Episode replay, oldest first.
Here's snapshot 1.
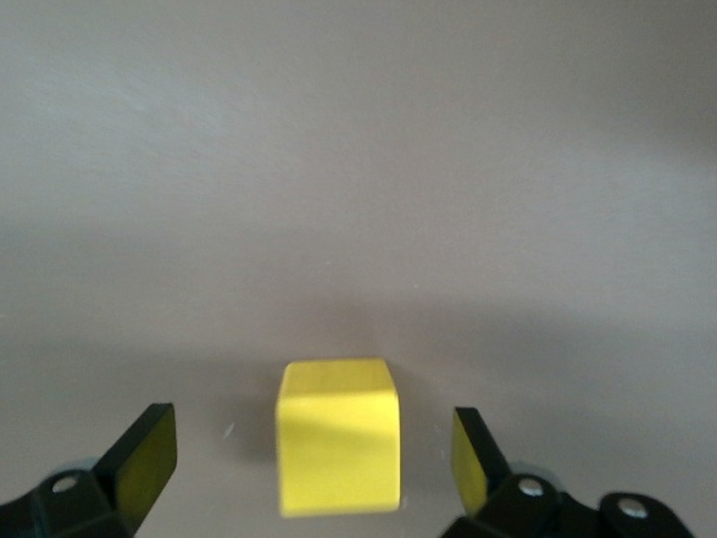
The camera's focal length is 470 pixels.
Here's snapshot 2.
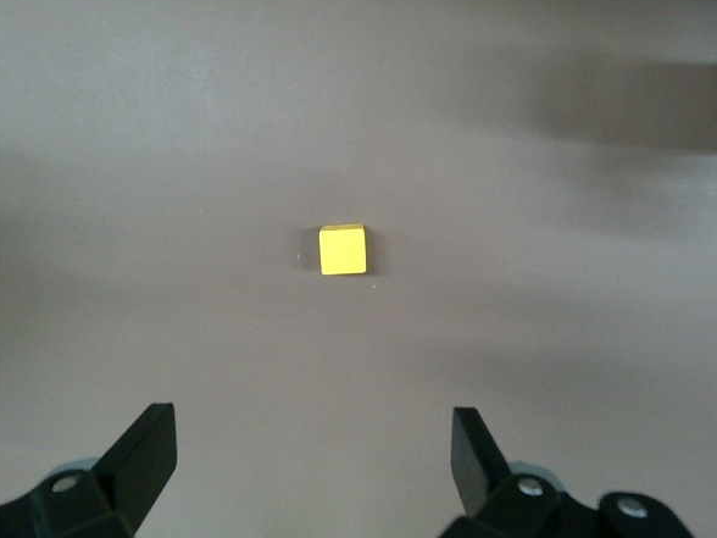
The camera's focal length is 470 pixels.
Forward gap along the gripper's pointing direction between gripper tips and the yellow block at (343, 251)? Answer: About 14.0 in.
